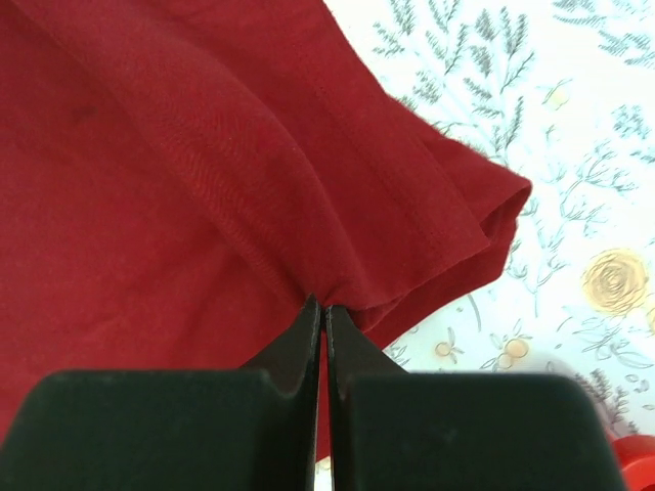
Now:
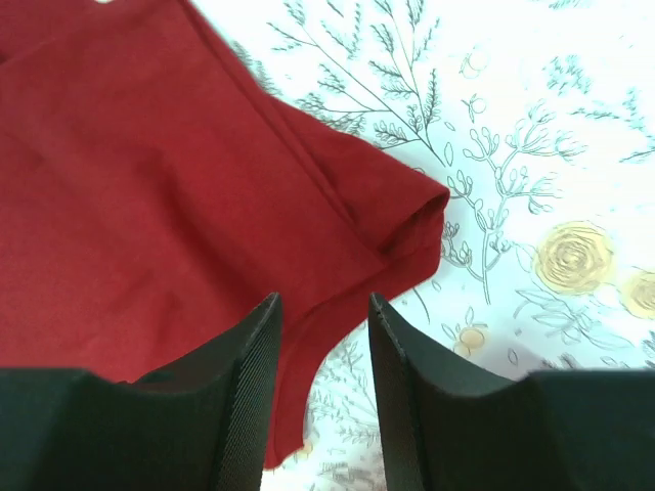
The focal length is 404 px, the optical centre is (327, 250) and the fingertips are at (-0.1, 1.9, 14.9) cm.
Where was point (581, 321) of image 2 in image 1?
[614, 340]
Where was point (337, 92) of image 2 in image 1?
[430, 101]
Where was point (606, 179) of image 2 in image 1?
[650, 215]
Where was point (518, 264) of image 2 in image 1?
[567, 282]
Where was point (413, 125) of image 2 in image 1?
[495, 143]
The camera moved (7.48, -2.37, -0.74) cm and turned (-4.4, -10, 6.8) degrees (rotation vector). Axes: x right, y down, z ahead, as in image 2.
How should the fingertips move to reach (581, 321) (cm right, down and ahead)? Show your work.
In image 1: (614, 340)
Lens distortion: small
Without the rotation = (614, 340) rotated by (4.4, 10, -6.8) degrees = (741, 276)
Disparity in x = 741 − 581 = 160 px
Pixels from centre = 741 − 327 = 414 px
Depth = (focal length × move right − pixels from centre × move ahead) / disparity = (404 × 7.48 − 414 × (-0.74)) / 160 = (3021.92 − (-306.36)) / 160 = 3328.28 / 160 = 20.8 cm
Right of the camera ≈ 13.3 cm
Down from the camera ≈ 3.7 cm
Offset = (right, down, depth) − fingertips = (13.3, 3.7, 20.8) − (-0.1, 1.9, 14.9) = (13.4, 1.8, 5.9) cm
If I closed now, would that point be between the fingertips? no
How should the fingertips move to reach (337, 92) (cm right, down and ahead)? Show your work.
In image 1: (430, 101)
Lens distortion: small
Without the rotation = (430, 101) rotated by (4.4, 10, -6.8) degrees = (492, 37)
Disparity in x = 492 − 337 = 155 px
Pixels from centre = 492 − 327 = 165 px
Depth = (focal length × move right − pixels from centre × move ahead) / disparity = (404 × 7.48 − 165 × (-0.74)) / 155 = (3021.92 − (-122.1)) / 155 = 3144.02 / 155 = 20.3 cm
Right of the camera = (x − centre x) × depth / focal length = (337 − 327) × 20.3 / 404 = 0.5 cm
Down from the camera = (y − centre y) × depth / focal length = (92 − 250) × 20.3 / 404 = -7.9 cm
Offset = (right, down, depth) − fingertips = (0.5, -7.9, 20.3) − (-0.1, 1.9, 14.9) = (0.6, -9.8, 5.4) cm
If I closed now, would that point be between the fingertips? no
